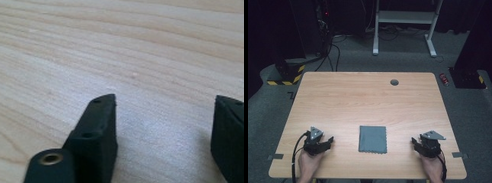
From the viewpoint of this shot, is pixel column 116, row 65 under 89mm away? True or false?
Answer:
False.
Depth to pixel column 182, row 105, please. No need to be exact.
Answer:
About 117mm.
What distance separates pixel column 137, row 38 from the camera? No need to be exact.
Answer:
About 142mm.
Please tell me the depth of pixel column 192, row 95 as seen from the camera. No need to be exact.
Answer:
About 120mm.
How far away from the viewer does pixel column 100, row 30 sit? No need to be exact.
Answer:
About 147mm.
